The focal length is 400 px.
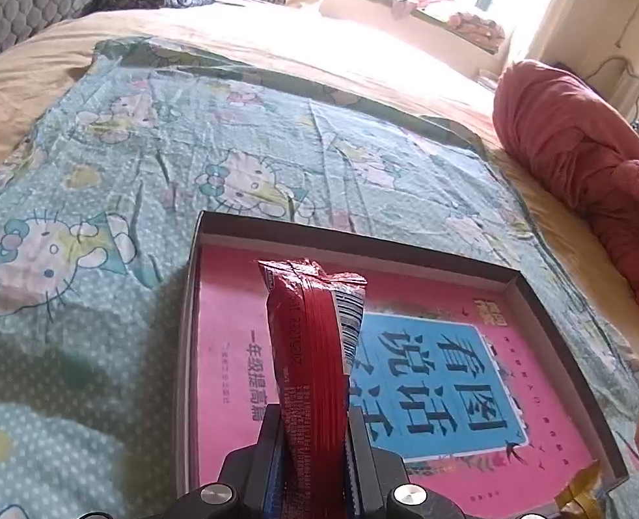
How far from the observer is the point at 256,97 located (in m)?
0.52

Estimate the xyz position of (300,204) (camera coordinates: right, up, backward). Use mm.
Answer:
(-17, 50, -362)

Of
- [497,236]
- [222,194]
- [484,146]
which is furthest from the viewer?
[484,146]

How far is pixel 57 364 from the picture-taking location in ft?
0.56

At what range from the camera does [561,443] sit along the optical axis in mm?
240

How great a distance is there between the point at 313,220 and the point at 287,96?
29.4 centimetres

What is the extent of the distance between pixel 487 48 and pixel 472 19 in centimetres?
26.5

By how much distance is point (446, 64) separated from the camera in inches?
104.29

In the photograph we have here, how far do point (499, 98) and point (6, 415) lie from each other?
940 mm

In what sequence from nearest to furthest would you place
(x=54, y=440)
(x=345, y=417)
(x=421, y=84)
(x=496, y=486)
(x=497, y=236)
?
1. (x=345, y=417)
2. (x=54, y=440)
3. (x=496, y=486)
4. (x=497, y=236)
5. (x=421, y=84)

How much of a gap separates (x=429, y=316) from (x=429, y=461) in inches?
4.96

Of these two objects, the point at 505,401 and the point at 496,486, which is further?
the point at 505,401

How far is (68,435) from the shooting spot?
14.9cm

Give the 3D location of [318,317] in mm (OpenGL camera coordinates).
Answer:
(0, -15, -104)

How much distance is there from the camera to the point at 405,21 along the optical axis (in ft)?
8.01

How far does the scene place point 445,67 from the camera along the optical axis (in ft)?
4.64

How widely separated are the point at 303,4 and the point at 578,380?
2.27m

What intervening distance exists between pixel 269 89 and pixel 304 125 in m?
0.11

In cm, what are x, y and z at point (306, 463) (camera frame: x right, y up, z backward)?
(-0.3, -5.0, -9.0)

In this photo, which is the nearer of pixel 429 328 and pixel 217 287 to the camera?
pixel 217 287

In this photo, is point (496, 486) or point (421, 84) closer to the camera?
point (496, 486)

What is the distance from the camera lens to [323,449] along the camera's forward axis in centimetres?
9.1

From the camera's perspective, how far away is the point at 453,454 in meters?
0.21
